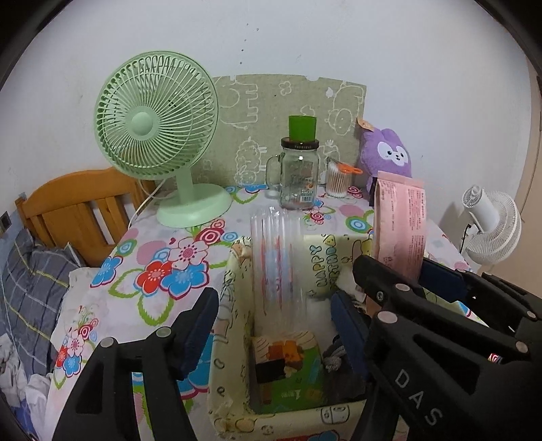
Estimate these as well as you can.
(1) Estimate the camera's range to the cream fabric bin near (325, 261). Give it in inches. Round it.
Solution: 8 inches
(2) Camera-wise, the spot at pixel (196, 215) or the spot at pixel (341, 178), which is closer?
Solution: the spot at pixel (196, 215)
(3) Tell me whether the spot at pixel (222, 76) is closer to the camera than the spot at pixel (141, 326).
Solution: no
